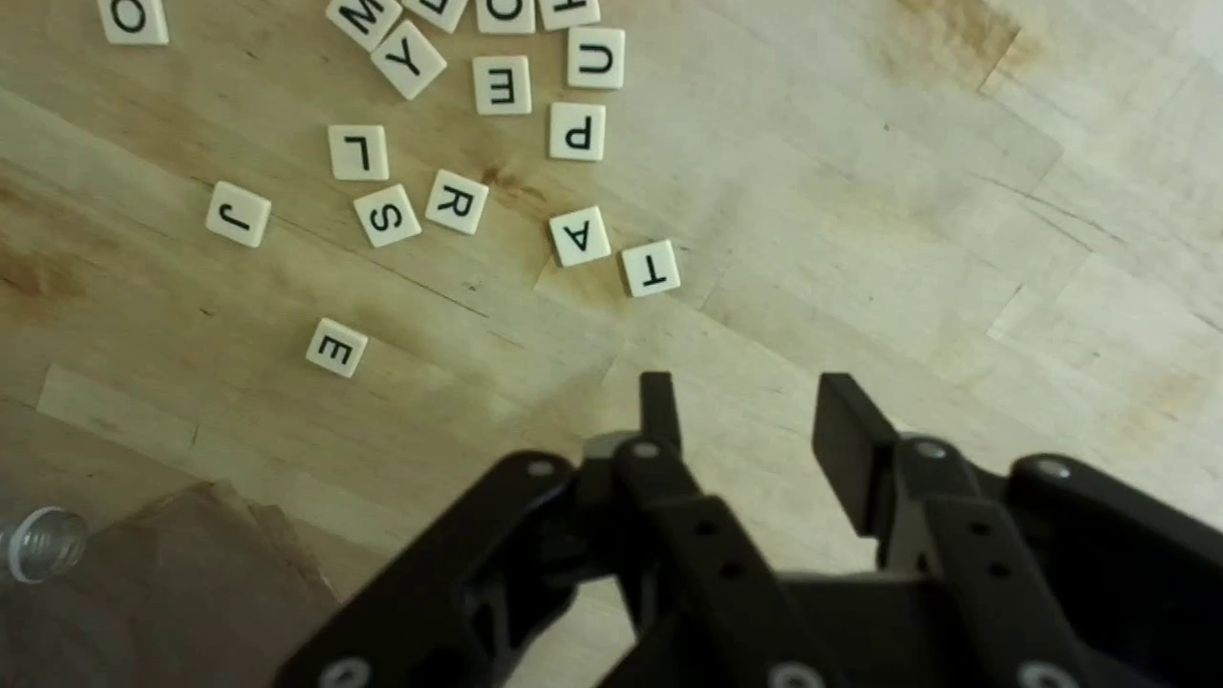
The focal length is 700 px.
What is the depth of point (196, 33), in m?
0.233
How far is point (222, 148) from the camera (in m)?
0.246
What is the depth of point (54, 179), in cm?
24.9
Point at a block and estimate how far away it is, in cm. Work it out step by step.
Location: (579, 237)
Edge pixels: (554, 244), (605, 230)
Span in the image = √((605 − 554)² + (244 − 230)²) = 53 px
Actual span ≈ 1.9 cm
Depth = focal length × actual span ÷ span in the image = 700 × 1.9 ÷ 53 = 25.1 cm
